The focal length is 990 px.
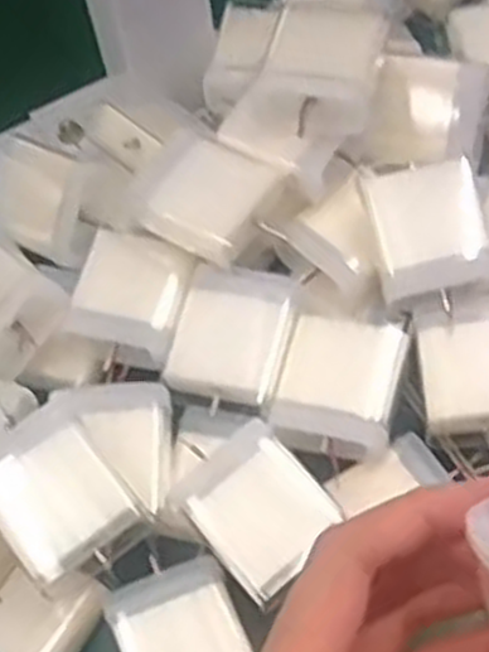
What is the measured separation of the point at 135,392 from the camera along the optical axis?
34.3 centimetres

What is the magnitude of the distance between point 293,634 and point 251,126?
0.21 m

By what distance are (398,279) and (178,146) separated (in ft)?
0.33

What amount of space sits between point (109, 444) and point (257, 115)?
135 mm

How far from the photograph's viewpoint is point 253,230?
1.196ft

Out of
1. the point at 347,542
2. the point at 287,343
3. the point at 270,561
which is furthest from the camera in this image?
the point at 287,343

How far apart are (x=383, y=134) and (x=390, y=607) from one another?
0.20 m

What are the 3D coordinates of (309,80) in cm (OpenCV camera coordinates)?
(2.3, -8.5, 35.9)

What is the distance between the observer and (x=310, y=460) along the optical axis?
0.34 meters

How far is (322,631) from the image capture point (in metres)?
0.23

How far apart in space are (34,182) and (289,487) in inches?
7.08

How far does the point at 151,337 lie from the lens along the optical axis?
14.21 inches

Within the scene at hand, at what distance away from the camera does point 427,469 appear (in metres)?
0.34

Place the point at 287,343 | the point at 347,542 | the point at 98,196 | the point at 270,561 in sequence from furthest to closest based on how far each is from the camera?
the point at 98,196 → the point at 287,343 → the point at 270,561 → the point at 347,542

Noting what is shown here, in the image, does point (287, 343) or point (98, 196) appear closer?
point (287, 343)

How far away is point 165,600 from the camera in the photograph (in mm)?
321

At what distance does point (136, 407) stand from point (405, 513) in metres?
0.12

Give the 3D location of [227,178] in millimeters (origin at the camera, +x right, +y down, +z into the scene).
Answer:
(-6, -53, 374)

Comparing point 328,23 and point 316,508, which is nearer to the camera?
point 316,508

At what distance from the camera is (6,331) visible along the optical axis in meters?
0.37

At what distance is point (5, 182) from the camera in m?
0.42

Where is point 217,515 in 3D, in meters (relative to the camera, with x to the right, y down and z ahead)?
(-0.009, 0.061, 0.316)

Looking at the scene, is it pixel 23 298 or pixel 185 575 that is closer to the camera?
pixel 185 575
